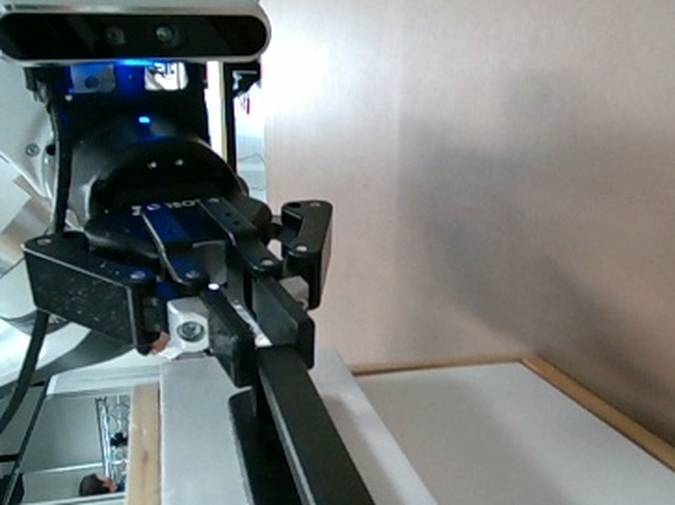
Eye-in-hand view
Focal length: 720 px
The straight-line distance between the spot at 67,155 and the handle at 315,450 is 21 centimetres.
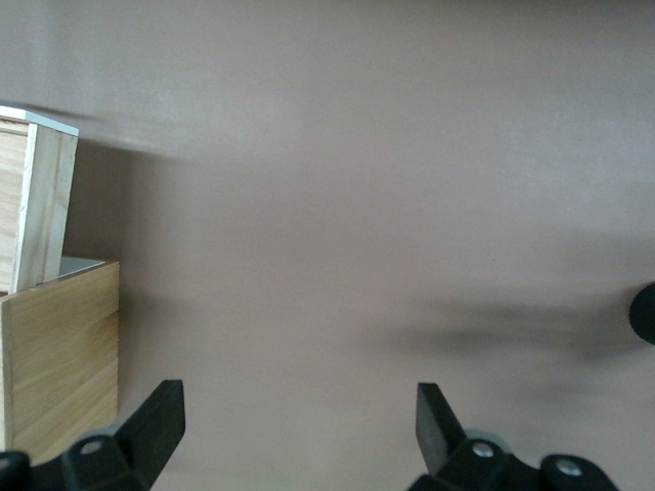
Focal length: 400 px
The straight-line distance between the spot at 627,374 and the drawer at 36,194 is 81 centimetres.
